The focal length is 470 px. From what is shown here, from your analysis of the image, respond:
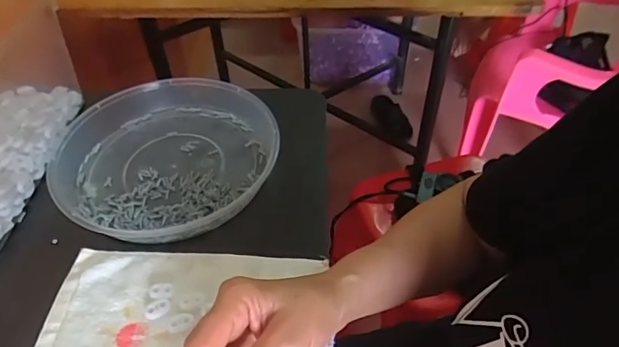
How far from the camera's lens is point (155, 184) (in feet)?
1.65

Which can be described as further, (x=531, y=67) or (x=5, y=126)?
(x=531, y=67)

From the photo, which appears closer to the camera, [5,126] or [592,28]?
[5,126]

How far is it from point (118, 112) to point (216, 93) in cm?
12.1

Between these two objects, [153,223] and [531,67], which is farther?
[531,67]

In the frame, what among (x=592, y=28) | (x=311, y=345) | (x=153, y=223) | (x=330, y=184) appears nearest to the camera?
(x=311, y=345)

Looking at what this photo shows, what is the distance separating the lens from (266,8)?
831 millimetres

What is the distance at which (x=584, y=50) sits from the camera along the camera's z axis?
1451mm

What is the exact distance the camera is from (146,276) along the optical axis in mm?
421

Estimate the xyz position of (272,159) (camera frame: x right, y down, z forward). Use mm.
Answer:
(-39, -15, 487)

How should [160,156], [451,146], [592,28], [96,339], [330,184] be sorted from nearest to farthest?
[96,339] → [160,156] → [592,28] → [330,184] → [451,146]

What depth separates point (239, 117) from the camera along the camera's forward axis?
1.883 ft

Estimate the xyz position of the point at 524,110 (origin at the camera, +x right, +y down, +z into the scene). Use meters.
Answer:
(0.580, -0.169, 1.261)

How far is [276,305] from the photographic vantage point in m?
0.31

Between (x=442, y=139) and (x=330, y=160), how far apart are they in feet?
1.72

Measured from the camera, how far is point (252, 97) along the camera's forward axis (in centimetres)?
56.0

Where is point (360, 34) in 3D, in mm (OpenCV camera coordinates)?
(209, -566, 1905)

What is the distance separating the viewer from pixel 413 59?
2009 mm

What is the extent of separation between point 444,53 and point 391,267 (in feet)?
2.88

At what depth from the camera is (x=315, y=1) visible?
0.84m

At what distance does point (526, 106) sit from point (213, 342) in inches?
46.72

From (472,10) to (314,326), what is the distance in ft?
2.29

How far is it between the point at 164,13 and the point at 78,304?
59.7 centimetres
